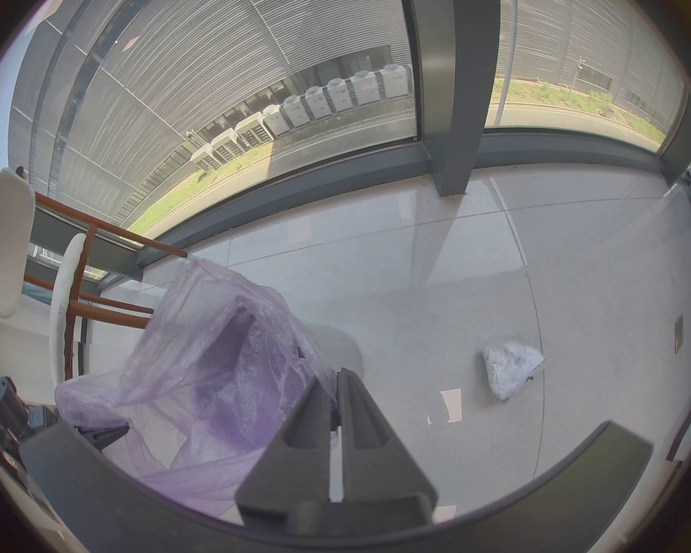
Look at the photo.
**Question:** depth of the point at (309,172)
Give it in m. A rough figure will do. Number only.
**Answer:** 0.51

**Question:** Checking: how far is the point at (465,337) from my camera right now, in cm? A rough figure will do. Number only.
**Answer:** 35

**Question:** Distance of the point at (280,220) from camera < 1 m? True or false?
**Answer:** true

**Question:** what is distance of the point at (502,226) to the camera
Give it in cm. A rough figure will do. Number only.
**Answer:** 38

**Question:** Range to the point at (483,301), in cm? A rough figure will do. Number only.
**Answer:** 36

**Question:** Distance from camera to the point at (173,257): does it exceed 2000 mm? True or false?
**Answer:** false

